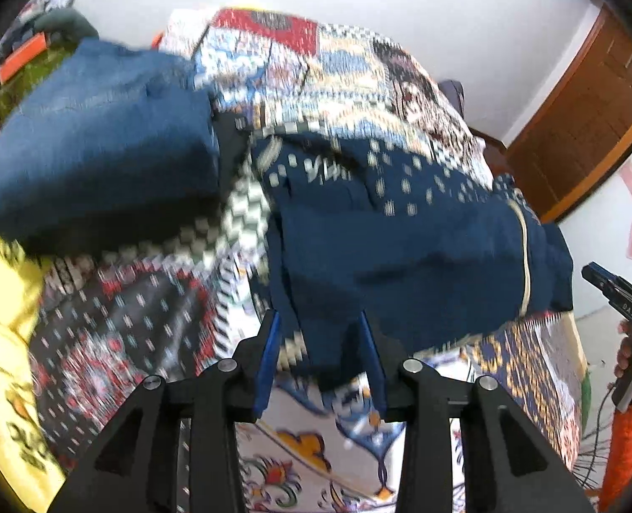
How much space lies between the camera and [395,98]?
0.39 m

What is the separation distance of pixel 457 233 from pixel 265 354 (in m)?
0.15

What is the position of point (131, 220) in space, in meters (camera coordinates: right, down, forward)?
(-0.150, -0.029, 0.168)

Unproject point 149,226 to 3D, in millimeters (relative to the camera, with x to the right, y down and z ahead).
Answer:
(-144, -25, 188)

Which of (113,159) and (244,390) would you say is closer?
(244,390)

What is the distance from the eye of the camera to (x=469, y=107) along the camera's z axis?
52.52 inches

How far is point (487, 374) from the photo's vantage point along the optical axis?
0.524ft

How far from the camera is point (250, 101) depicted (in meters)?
0.37

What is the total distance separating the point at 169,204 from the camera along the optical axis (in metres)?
0.17

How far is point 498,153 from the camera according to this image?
158.3 centimetres

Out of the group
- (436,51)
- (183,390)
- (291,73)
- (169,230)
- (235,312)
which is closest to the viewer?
(183,390)

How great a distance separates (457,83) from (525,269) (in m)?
1.49

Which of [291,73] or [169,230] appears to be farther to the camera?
[291,73]

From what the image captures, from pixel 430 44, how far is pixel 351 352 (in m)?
1.59

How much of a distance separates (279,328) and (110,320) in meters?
0.16

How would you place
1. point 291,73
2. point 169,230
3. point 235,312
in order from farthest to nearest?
point 291,73 → point 169,230 → point 235,312

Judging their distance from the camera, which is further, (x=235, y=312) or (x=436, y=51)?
(x=436, y=51)

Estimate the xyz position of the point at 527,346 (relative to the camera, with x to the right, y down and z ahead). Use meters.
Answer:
(0.227, 0.099, 0.194)

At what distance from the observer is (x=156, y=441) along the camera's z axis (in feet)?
0.14

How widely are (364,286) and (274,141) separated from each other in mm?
182

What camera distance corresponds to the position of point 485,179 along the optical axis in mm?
454

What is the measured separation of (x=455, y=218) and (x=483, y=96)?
72.17 inches

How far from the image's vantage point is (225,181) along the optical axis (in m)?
0.21
